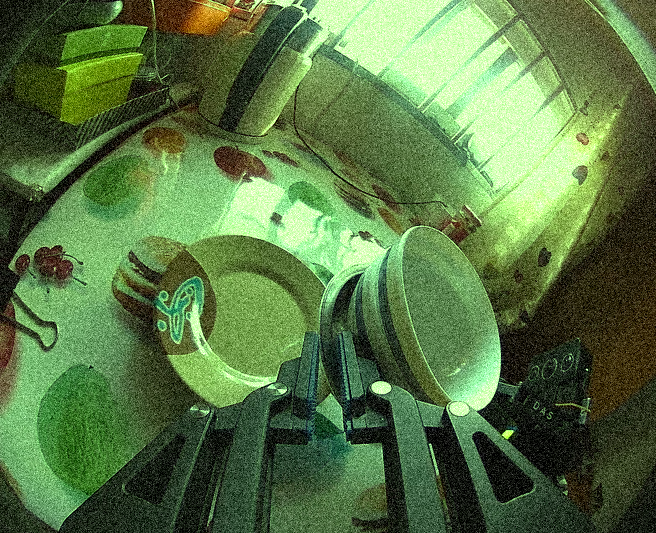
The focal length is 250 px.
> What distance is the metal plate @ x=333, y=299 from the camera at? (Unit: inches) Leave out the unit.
5.2
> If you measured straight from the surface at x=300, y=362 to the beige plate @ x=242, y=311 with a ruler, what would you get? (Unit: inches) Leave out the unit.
4.0
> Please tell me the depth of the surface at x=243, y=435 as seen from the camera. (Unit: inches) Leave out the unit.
2.1
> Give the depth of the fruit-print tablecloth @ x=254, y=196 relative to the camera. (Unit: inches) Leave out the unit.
11.7
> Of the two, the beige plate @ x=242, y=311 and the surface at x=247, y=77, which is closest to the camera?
beige plate @ x=242, y=311
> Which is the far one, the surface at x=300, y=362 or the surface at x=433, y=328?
surface at x=433, y=328
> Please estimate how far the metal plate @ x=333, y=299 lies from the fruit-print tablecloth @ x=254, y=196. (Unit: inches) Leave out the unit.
8.6
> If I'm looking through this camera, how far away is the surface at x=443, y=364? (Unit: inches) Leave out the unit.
5.6
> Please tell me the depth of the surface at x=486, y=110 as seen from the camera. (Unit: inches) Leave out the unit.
19.7
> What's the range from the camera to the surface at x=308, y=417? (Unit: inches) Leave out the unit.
2.8
